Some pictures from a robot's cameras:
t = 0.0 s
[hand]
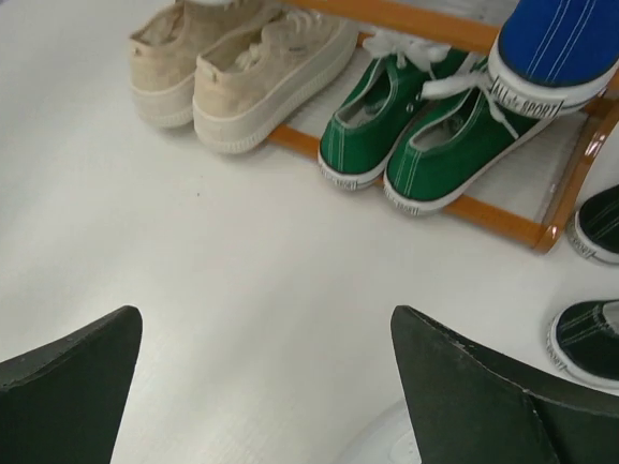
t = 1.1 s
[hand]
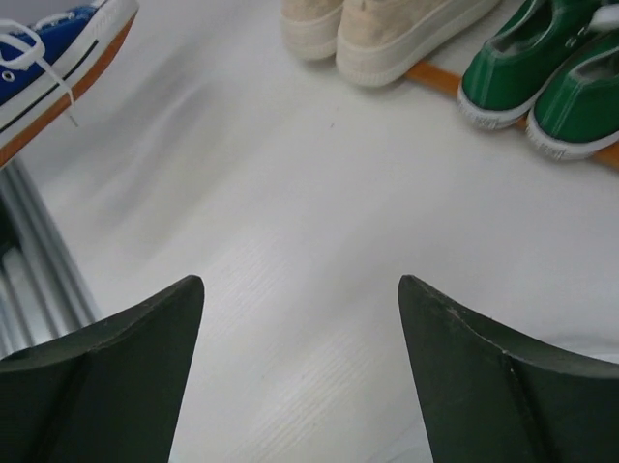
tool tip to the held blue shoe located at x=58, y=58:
14 inches.
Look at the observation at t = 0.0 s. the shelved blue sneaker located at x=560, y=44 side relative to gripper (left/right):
Right.
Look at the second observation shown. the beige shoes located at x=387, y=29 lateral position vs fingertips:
3 inches right.
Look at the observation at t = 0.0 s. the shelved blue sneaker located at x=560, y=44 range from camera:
9 inches.
